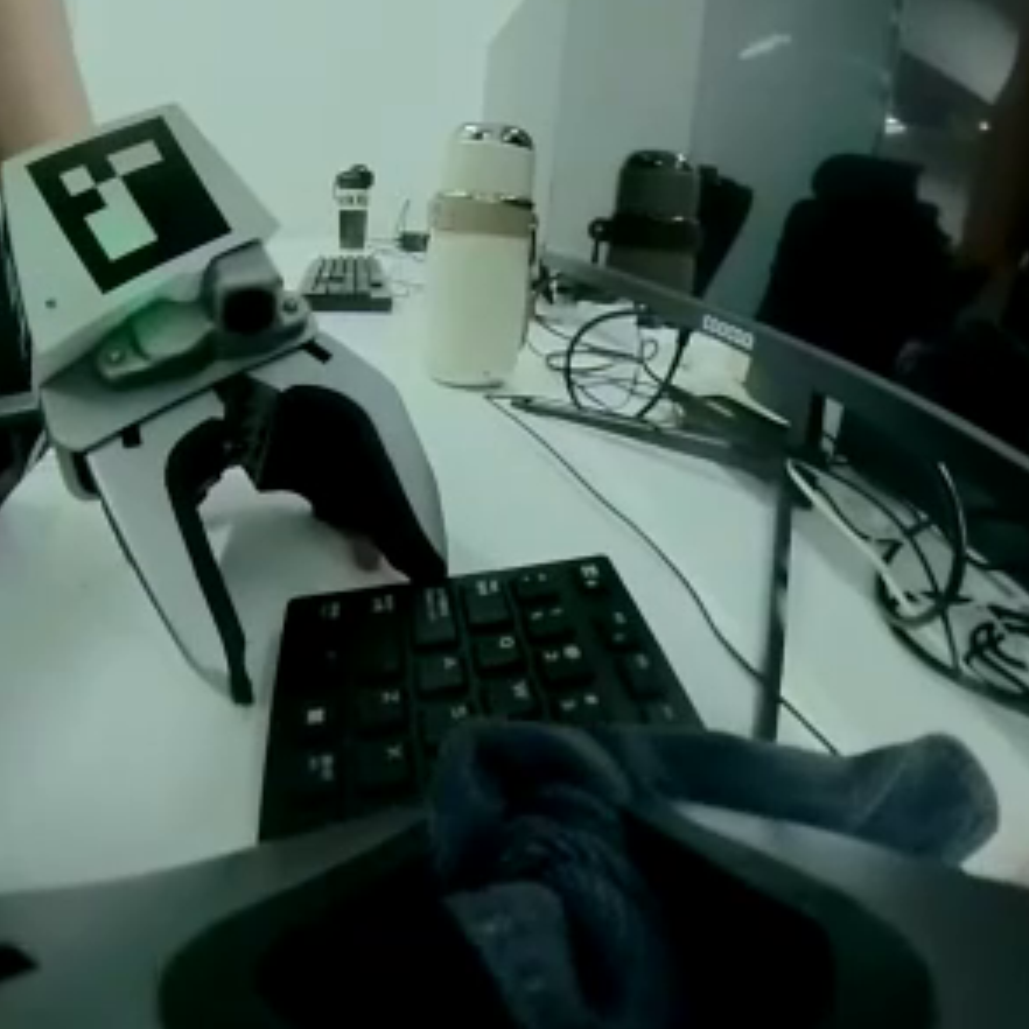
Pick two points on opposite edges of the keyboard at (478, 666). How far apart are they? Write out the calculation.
Actual size ≈ 12.3 cm
Edges: (270, 723), (641, 622)
Size in the image = √((641 − 270)² + (723 − 622)²) = 385 px
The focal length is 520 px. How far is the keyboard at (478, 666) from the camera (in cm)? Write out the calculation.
Depth = focal length × actual size / size in the image = 520 × 12.3 / 385 = 16.6 cm
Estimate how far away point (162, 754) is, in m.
0.14
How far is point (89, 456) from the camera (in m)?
0.13
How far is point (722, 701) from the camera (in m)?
0.19
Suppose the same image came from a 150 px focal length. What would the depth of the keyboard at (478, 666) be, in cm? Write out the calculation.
Depth = focal length × actual size / size in the image = 150 × 12.3 / 385 = 4.8 cm
